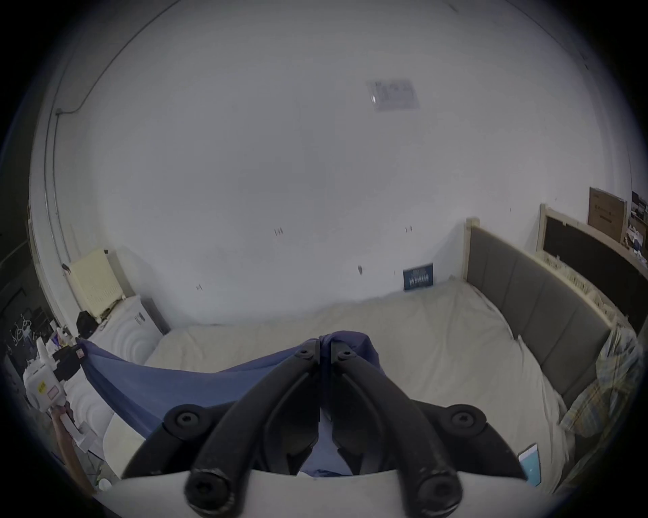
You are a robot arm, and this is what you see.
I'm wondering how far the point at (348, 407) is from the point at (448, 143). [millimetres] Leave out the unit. 1046
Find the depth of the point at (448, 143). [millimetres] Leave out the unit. 677
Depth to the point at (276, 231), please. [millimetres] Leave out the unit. 892
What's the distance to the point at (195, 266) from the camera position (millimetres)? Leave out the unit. 988
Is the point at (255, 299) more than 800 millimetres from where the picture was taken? Yes
